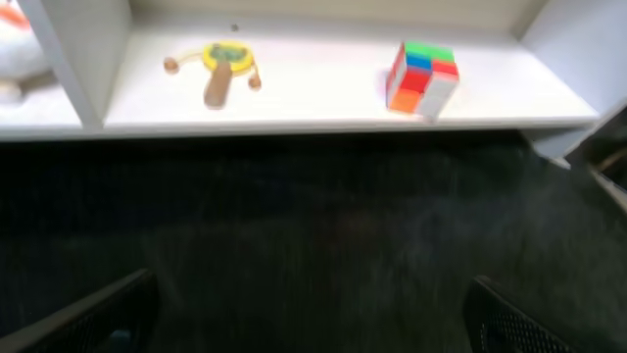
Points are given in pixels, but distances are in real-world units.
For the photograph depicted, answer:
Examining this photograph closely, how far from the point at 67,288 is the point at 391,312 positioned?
0.871ft

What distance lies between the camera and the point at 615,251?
0.354m

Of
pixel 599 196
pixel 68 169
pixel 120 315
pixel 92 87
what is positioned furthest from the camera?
pixel 599 196

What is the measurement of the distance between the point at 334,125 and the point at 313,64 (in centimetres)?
9.1

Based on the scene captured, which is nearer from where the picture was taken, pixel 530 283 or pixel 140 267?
pixel 140 267

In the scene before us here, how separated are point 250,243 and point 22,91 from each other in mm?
221

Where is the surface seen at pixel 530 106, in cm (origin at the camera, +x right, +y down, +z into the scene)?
(24.2, -8.1, 35.2)

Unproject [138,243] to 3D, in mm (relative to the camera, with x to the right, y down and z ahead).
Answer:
(-154, 57, 285)

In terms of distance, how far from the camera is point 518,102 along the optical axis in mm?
354

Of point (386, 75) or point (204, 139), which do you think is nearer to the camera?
point (386, 75)

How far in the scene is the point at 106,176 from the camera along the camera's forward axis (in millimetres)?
324

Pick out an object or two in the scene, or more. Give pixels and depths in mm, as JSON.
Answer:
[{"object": "white shelf", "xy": [313, 106], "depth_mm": 297}, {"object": "multicoloured puzzle cube", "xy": [421, 75], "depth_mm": 276}]

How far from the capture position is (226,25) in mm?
369

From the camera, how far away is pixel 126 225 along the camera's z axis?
0.965 ft

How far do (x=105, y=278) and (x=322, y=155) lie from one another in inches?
9.74

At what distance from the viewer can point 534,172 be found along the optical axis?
0.421m

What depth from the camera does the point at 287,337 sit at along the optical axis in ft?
0.827

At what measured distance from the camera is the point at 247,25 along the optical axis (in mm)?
375
